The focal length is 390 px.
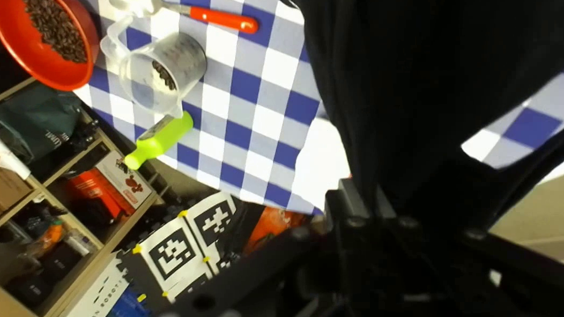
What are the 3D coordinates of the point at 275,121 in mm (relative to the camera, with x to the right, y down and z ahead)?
(-9, -50, 538)

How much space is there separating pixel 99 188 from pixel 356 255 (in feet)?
5.72

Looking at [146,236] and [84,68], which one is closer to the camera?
[84,68]

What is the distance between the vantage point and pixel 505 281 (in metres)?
0.11

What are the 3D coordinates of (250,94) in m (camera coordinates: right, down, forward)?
(-0.042, -0.085, 0.525)

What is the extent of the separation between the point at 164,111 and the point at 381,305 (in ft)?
1.45

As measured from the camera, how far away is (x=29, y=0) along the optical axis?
0.54m

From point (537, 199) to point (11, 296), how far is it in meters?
1.74

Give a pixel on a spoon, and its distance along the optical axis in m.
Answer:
(223, 20), 0.461 m

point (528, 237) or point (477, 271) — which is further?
point (528, 237)

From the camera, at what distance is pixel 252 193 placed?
64.7 centimetres

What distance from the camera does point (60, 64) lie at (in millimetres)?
593

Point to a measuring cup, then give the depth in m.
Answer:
(172, 59), 0.455 m

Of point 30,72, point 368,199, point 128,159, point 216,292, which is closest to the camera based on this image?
point 216,292

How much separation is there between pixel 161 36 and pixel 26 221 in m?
1.35

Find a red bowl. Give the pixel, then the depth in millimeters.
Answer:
(10,32), 561 millimeters

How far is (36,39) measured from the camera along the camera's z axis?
0.58 meters

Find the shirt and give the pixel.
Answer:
[423,75]

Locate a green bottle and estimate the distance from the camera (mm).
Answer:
[161, 137], 536 mm

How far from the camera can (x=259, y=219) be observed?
157.3cm

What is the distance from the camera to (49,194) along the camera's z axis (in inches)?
58.82

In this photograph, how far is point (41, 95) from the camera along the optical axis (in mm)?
1541
